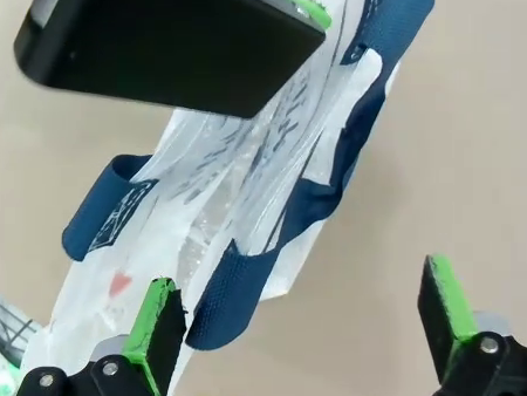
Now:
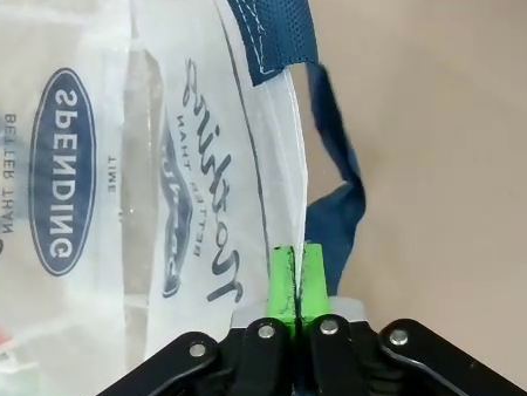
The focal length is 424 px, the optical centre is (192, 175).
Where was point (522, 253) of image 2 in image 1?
[515, 214]
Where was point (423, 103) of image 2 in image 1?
[409, 60]
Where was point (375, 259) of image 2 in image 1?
[364, 204]
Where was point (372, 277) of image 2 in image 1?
[362, 222]
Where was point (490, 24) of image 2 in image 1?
out of view
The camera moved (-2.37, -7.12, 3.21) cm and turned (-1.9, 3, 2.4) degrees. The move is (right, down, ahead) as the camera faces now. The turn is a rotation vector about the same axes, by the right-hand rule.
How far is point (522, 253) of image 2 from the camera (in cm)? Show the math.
Same point in image 1: (515, 214)
Lens distortion: too large to triangulate
Depth ≈ 36.6 cm
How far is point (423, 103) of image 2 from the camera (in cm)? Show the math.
Same point in image 1: (409, 60)
Lens distortion: too large to triangulate
Depth ≈ 36.0 cm
